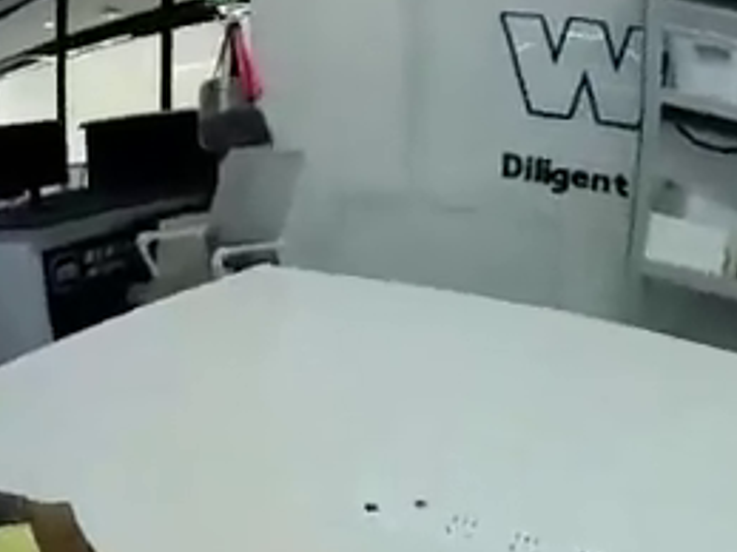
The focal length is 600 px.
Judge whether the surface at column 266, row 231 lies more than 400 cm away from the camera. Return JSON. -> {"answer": false}
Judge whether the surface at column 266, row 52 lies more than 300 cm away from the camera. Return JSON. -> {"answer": false}
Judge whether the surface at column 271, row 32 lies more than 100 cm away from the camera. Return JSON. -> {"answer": true}
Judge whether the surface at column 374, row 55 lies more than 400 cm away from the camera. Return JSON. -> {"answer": false}
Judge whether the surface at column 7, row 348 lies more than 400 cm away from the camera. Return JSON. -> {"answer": false}
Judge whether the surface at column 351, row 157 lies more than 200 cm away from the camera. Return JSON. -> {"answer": true}
